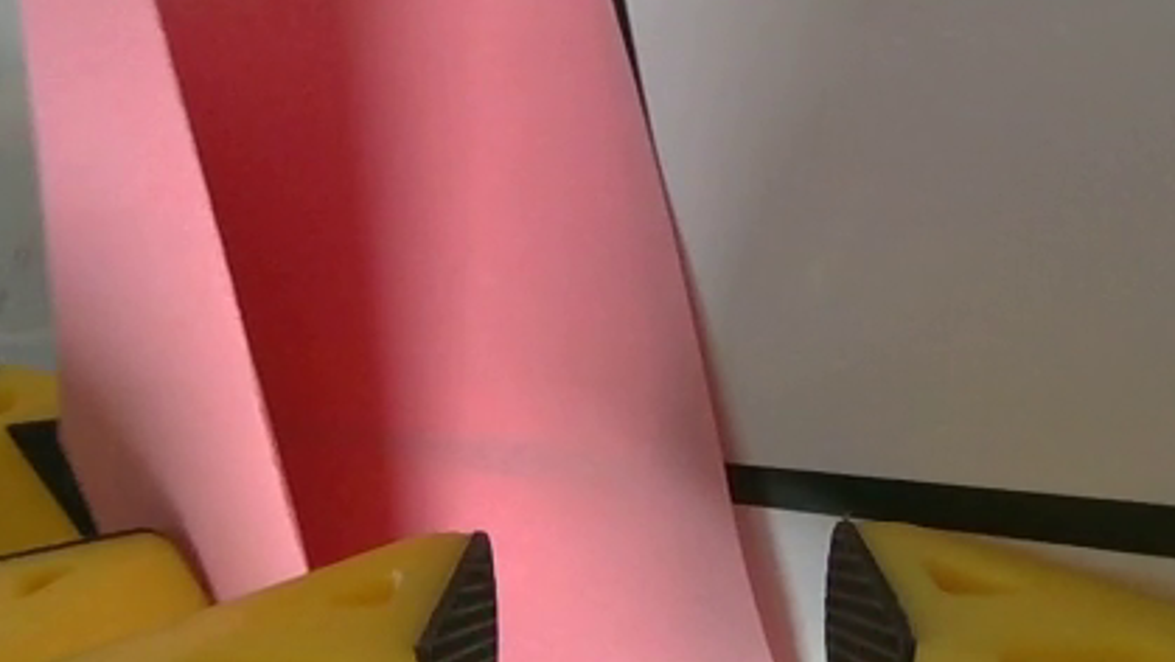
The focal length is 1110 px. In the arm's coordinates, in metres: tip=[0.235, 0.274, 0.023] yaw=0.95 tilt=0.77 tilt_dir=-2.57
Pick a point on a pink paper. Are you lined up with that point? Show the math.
Pink paper: pixel (164, 416)
Where the gripper would land if lowered straight down: (755, 524)
Gap right in the image ≈ -0.062 m
Gap up in the image ≈ 0.002 m
Image right, in the arm's axes = (cos(yaw), sin(yaw)) = (cos(0.95), sin(0.95)) = (0.582, 0.813)
Image up, in the arm's axes = (-sin(yaw), cos(yaw)) = (-0.813, 0.582)
Move = gap right × image right + gap up × image up = -0.062 × (0.582, 0.813) + 0.002 × (-0.813, 0.582) = (-0.038, -0.049) m
Target = tip + move = (0.235, 0.274) + (-0.038, -0.049) = (0.197, 0.225) m
Distance to move = √((-0.038)² + (-0.049)²) = 0.062 m
Lined up (within 0.02 m)? 0.062 ≥ 0.02, so no
